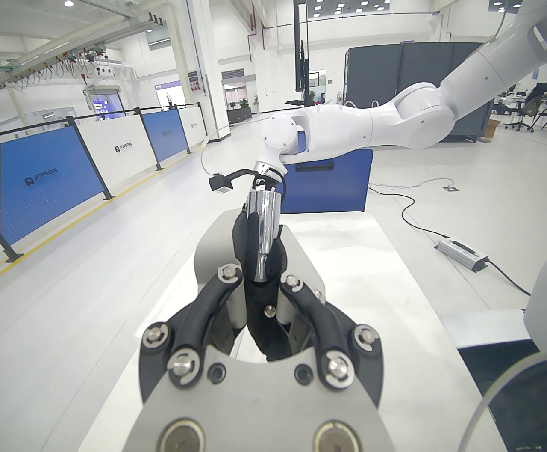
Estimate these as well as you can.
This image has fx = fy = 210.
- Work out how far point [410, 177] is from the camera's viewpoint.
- It's roughly 2533 millimetres from the lens.
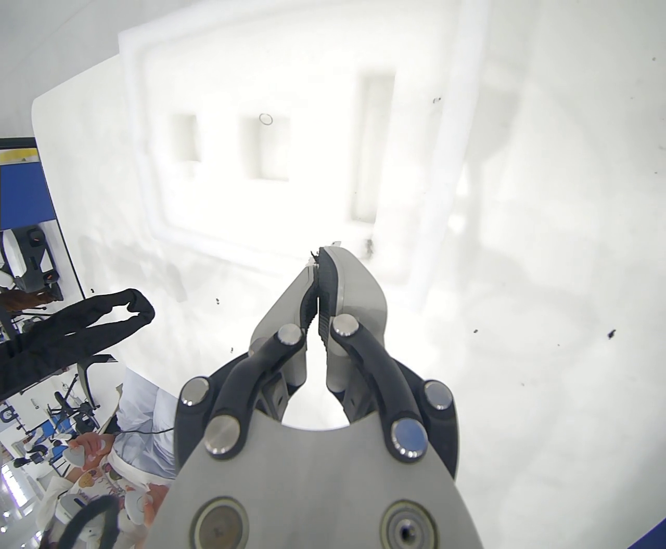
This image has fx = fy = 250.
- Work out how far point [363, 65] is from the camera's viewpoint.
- It's roughly 143 millimetres from the lens.
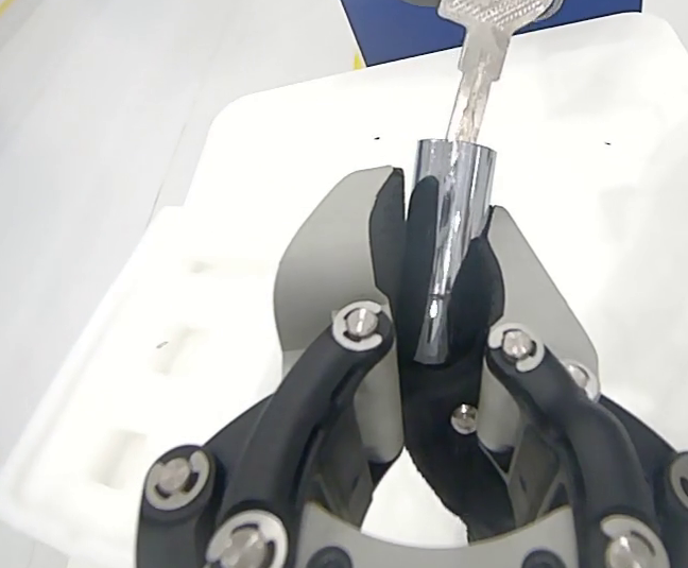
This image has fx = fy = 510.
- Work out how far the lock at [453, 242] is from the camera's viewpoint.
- It's roughly 108 millimetres from the lens.
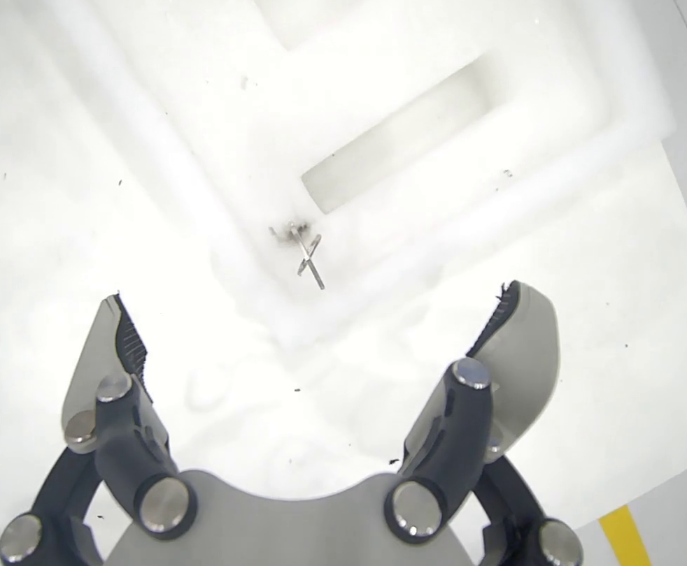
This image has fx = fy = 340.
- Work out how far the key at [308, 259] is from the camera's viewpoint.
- It's roughly 163 millimetres from the lens.
